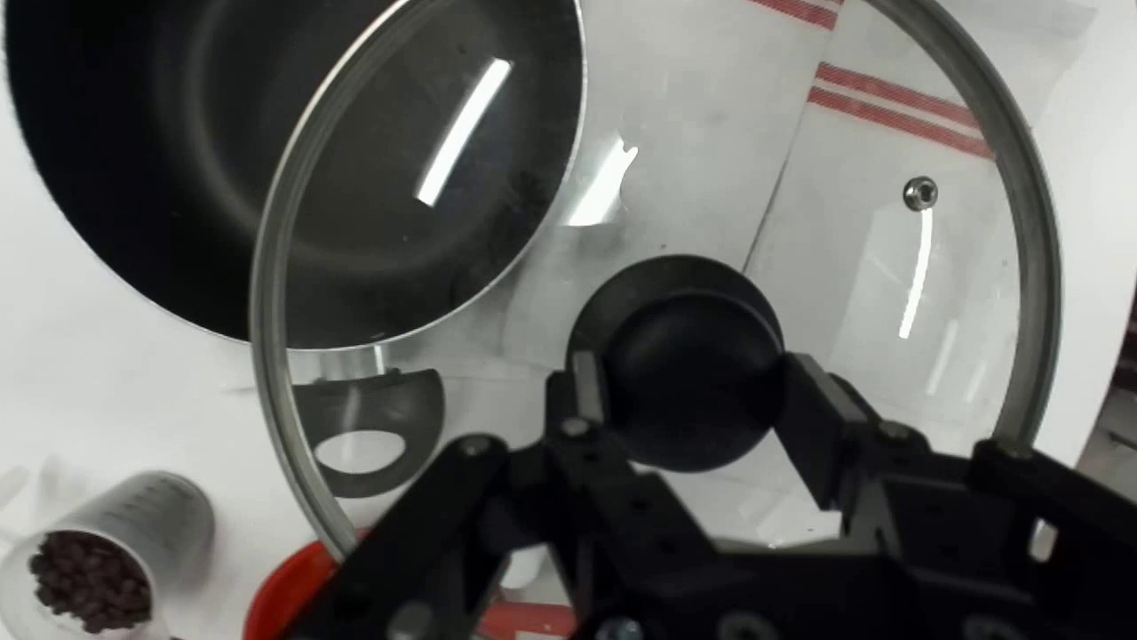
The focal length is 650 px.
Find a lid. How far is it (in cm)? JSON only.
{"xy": [771, 165], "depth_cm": 40.1}
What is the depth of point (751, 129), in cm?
39.6
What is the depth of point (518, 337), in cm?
41.7
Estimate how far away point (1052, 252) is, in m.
0.21
